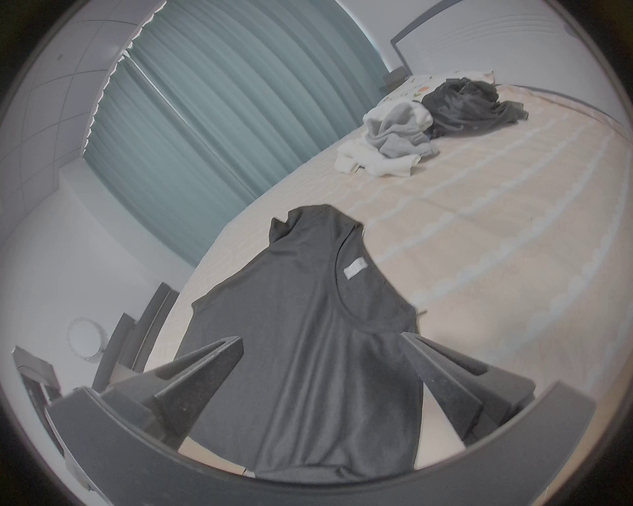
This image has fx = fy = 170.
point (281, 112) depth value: 1204mm
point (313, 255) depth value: 308mm
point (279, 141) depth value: 1367mm
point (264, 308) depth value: 291mm
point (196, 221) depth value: 1868mm
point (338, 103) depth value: 1176mm
